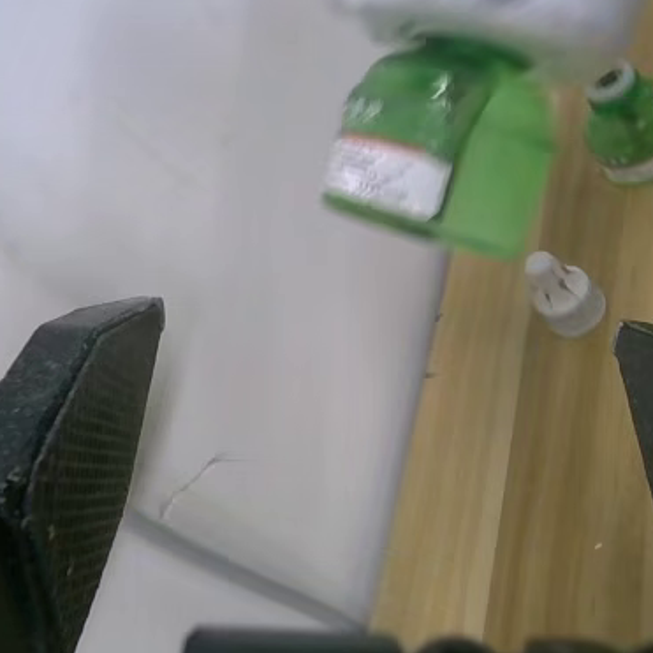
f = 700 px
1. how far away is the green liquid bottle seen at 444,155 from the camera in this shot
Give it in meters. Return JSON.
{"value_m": 0.14}
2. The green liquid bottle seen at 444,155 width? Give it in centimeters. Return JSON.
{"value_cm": 5}
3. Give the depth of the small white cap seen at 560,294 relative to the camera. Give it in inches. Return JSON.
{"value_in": 13}
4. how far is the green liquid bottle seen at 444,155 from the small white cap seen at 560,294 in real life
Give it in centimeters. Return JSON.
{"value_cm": 20}
